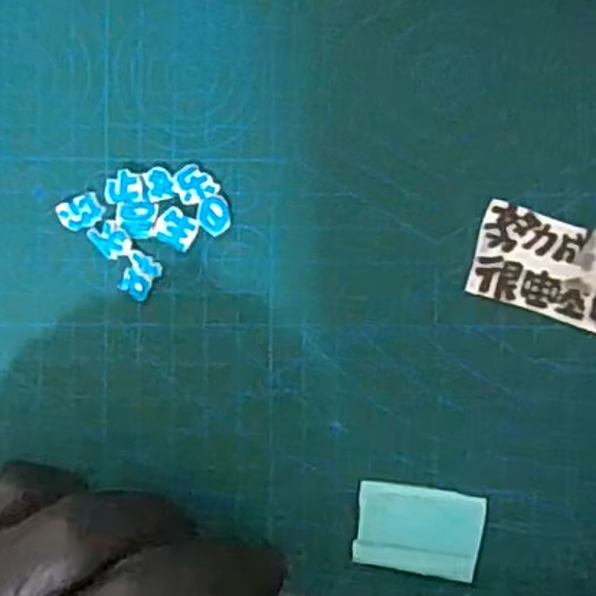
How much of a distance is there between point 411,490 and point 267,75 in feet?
0.43

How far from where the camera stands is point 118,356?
0.25m

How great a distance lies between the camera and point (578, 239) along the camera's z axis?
24.8 cm

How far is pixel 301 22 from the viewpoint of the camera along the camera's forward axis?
24.7cm

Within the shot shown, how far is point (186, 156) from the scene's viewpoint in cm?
24.9

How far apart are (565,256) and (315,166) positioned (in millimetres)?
80

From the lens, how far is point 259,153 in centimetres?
24.8

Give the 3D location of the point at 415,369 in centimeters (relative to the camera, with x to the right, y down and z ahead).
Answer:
(3.6, 2.2, 25.1)

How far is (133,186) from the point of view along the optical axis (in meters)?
0.25

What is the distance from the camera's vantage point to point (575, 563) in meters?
0.25

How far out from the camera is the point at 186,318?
0.25 metres

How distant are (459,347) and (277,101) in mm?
92

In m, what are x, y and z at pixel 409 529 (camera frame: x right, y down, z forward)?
(0.034, 0.069, 0.251)

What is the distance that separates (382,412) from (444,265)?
0.05 meters

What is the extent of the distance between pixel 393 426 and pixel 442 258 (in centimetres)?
5.3

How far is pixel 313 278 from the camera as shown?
250 mm

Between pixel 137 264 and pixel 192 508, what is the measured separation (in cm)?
7.5

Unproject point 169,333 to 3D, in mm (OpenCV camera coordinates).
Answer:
(-39, 11, 250)
